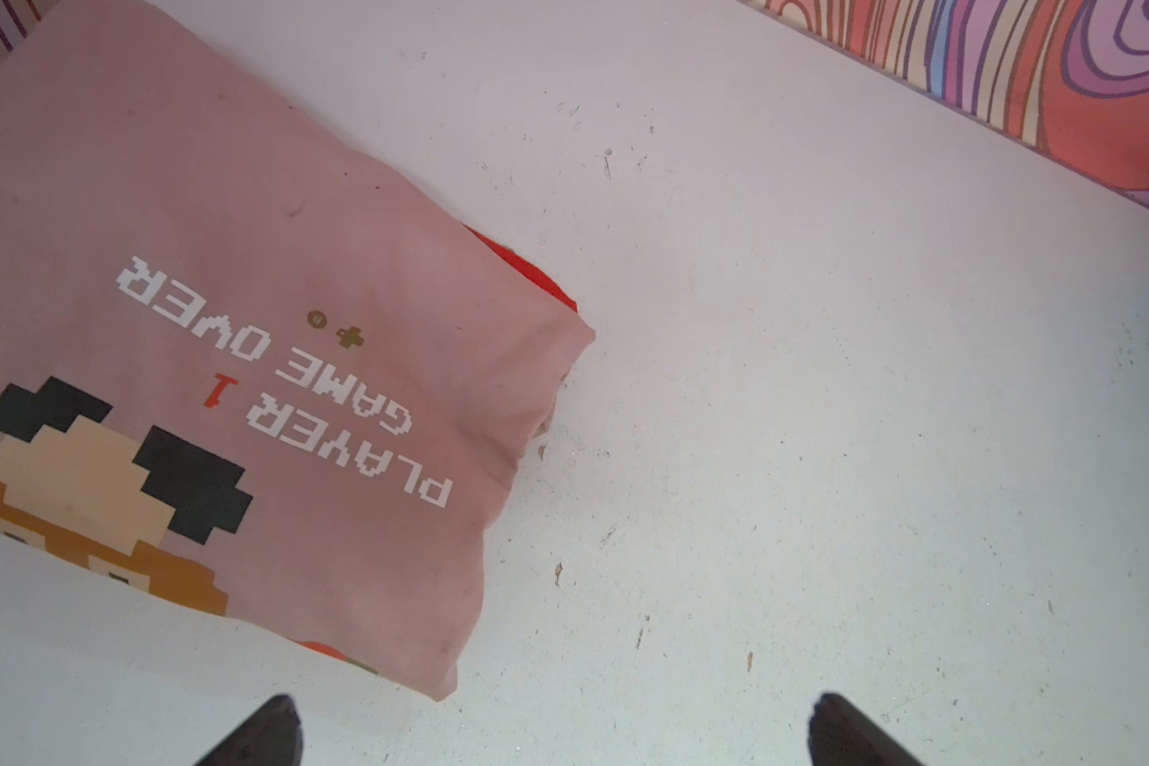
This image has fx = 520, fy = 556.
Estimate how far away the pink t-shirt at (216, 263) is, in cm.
19.9
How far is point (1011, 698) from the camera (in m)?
0.34
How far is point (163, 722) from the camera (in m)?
0.22
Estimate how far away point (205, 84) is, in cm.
21.5
